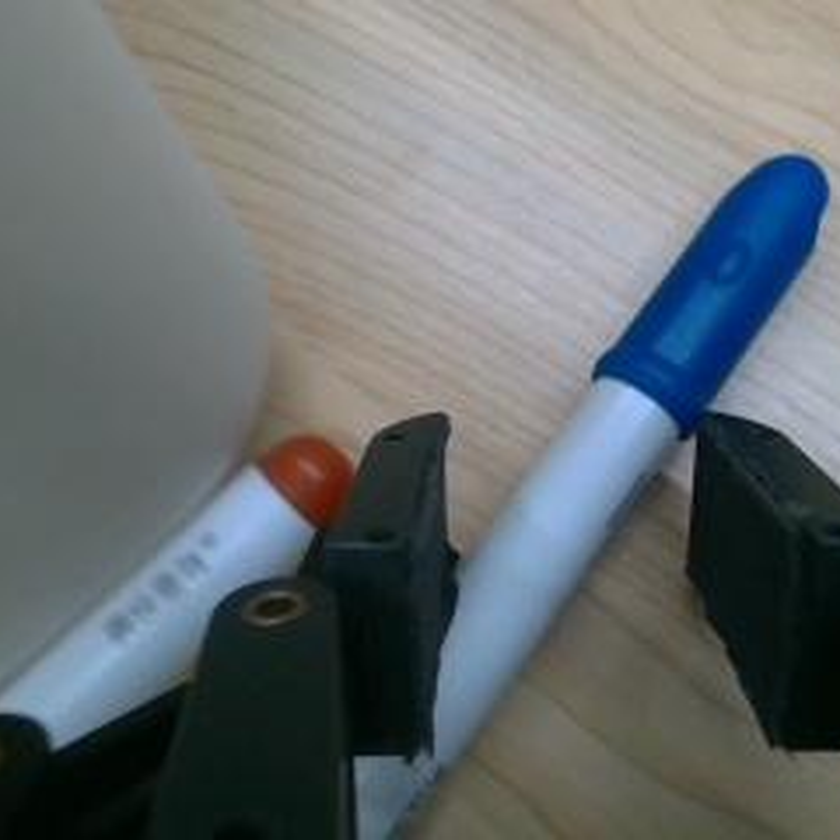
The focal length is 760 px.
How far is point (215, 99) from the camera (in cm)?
13.7
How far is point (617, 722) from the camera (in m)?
0.10
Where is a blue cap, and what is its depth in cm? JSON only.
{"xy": [673, 355], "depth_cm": 10.0}
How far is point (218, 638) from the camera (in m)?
0.06
